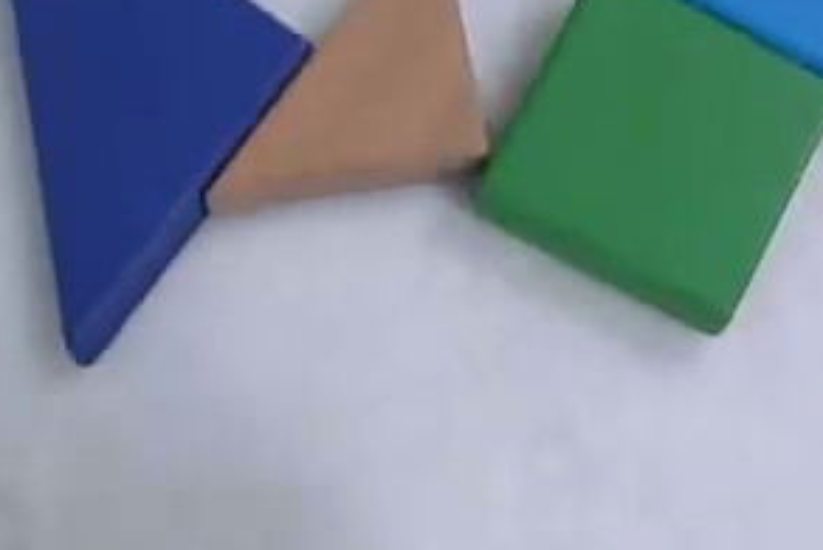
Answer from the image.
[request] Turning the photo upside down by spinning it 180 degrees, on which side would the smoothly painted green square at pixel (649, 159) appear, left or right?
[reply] Left.
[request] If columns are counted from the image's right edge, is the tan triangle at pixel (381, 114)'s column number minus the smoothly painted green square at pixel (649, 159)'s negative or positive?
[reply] Positive.
